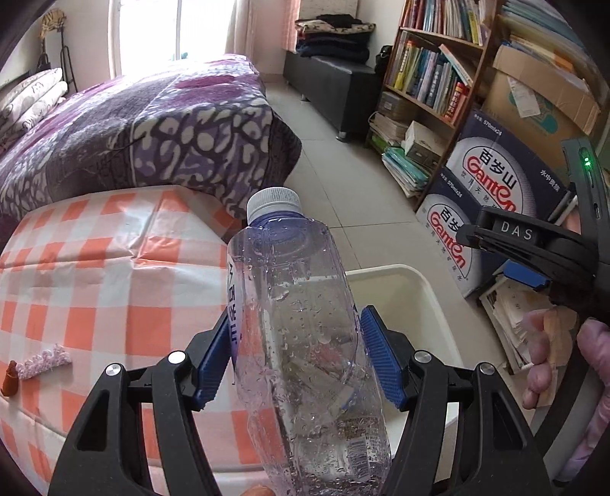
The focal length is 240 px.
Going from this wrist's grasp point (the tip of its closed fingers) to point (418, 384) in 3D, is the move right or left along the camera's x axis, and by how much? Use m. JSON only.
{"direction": "right", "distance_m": 0.039}

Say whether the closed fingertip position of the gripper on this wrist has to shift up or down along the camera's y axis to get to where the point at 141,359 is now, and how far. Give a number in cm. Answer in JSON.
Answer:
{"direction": "down", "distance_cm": 7.4}

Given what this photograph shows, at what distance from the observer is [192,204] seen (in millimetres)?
392

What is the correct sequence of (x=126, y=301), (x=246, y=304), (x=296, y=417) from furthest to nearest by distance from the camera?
(x=126, y=301) → (x=246, y=304) → (x=296, y=417)

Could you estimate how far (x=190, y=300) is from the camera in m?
0.23

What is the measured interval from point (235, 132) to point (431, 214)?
67.0 cm

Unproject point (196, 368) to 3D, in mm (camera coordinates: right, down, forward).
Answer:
(-36, 40, 68)

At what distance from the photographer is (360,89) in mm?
834

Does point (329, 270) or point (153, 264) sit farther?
point (153, 264)

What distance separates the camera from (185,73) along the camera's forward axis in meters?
0.61

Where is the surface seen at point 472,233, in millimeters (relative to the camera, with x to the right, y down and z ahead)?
(129, -15, 142)

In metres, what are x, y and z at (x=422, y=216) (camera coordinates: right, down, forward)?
(0.441, -0.133, 0.764)

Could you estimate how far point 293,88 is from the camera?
1.75 metres

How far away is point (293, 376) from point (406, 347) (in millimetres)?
44

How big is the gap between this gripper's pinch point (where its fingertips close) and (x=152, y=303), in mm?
187

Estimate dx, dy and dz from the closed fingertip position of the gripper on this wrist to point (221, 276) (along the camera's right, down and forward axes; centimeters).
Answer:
(-9.3, -0.7, 13.4)

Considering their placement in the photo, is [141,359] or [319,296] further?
[141,359]

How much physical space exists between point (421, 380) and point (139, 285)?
0.914 feet

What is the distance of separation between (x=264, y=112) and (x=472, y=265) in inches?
26.77

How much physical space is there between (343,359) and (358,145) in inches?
47.83

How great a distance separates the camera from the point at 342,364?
0.08 meters

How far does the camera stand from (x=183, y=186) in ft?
1.29

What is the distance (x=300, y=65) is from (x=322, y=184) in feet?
4.07

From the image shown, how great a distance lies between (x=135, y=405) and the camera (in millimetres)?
54

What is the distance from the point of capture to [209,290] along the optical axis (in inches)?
9.67

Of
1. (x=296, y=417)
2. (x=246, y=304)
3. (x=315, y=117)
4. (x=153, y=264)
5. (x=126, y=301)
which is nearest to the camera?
(x=296, y=417)

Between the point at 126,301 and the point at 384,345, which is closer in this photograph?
the point at 384,345
